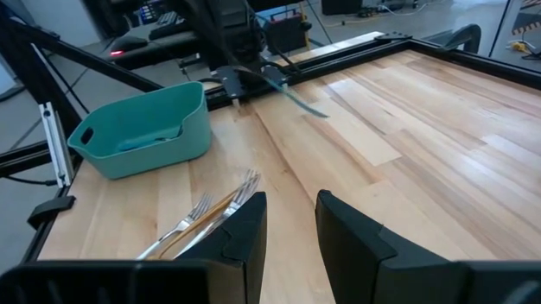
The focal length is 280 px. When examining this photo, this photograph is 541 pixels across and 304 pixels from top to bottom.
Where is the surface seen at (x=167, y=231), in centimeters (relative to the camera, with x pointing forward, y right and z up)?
(33.1, -12.3, -9.4)

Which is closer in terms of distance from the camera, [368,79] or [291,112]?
[291,112]

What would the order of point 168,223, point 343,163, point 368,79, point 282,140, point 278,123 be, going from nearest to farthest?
point 168,223, point 343,163, point 282,140, point 278,123, point 368,79

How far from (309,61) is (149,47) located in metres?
0.567

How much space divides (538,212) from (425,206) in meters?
0.094

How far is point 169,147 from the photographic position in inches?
16.37

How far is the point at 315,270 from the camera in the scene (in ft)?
0.839

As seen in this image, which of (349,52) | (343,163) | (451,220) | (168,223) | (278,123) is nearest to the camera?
(451,220)

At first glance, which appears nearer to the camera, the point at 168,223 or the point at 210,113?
the point at 168,223

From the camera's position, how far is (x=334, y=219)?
8.4 cm

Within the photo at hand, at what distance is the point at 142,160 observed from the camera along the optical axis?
0.421 meters

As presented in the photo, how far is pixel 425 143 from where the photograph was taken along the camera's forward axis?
1.210ft

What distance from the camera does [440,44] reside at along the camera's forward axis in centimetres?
56.3

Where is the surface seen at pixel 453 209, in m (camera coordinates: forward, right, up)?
(0.280, 0.183, -0.058)

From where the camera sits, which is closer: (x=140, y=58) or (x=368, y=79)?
(x=368, y=79)

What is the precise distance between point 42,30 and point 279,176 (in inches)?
16.91

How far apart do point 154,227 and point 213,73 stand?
0.464 metres

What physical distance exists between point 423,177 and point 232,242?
31.7cm

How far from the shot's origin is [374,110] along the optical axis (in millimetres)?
456

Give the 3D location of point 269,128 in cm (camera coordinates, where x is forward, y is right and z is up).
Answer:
(47.6, -0.2, 4.0)

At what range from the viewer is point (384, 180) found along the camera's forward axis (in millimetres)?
329

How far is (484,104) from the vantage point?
41.4cm

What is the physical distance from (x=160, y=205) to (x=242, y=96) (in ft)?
0.908
